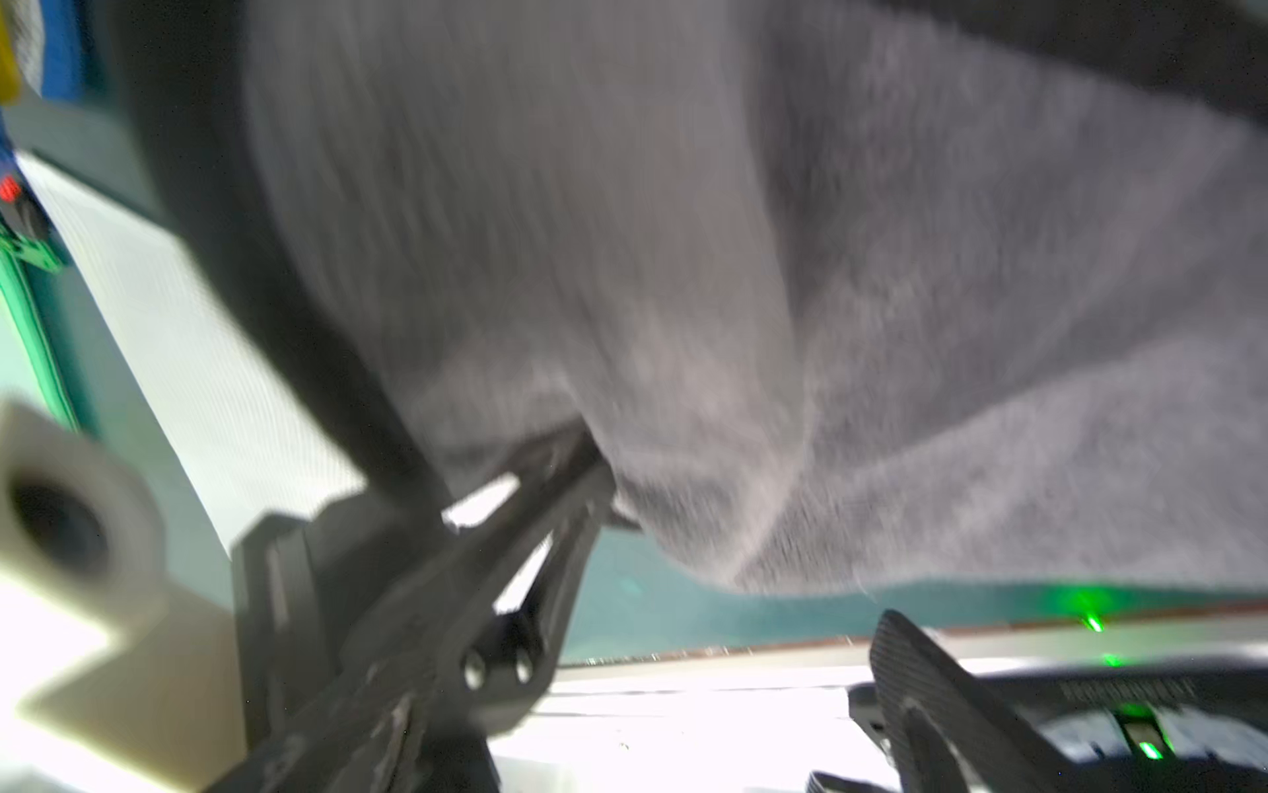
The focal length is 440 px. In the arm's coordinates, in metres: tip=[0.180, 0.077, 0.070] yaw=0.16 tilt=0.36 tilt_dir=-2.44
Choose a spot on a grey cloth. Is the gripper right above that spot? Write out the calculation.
Grey cloth: pixel (874, 265)
Spot straight below the gripper: (714, 438)
Gap right in the image ≈ 0.030 m
Gap up in the image ≈ 0.058 m
Image right, in the arm's axes = (cos(yaw), sin(yaw)) = (cos(0.16), sin(0.16)) = (0.987, 0.159)
Image up, in the arm's axes = (-sin(yaw), cos(yaw)) = (-0.159, 0.987)
Move = gap right * image right + gap up * image up = 0.030 * (0.987, 0.159) + 0.058 * (-0.159, 0.987) = (0.020, 0.062) m
Goal = tip + move = (0.180, 0.077) + (0.020, 0.062) = (0.200, 0.139) m
Length of the move = sqrt(0.020^2 + 0.062^2) = 0.065 m
Lined up (within 0.02 m)? 0.065 >= 0.02, so no
